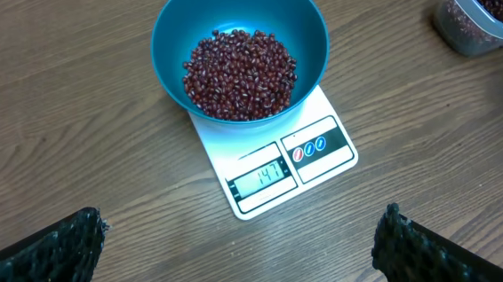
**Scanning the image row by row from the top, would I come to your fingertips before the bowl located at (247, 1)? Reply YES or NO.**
NO

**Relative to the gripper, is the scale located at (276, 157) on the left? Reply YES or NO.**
NO

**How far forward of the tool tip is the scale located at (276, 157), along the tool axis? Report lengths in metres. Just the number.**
0.20

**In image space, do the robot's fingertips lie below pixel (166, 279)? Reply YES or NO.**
NO

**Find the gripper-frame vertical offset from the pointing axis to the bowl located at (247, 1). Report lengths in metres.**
0.05 up

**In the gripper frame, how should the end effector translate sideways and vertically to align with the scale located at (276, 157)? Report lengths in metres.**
0.04 right / 0.10 down

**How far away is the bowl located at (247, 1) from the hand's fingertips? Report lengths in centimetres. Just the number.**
29

